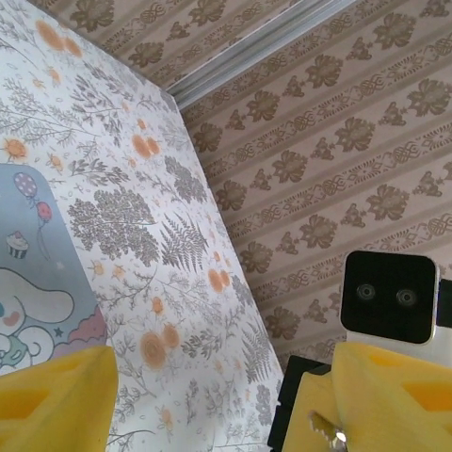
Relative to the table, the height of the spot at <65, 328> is 7.4 centimetres.
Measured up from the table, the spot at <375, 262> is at 24.3 centimetres.
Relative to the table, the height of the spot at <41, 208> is 7.6 centimetres.
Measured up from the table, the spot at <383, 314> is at 23.7 centimetres.
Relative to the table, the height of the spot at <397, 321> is 24.1 centimetres.
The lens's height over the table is 24.9 centimetres.
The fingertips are 20.3 centimetres off the table.
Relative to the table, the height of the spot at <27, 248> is 7.5 centimetres.
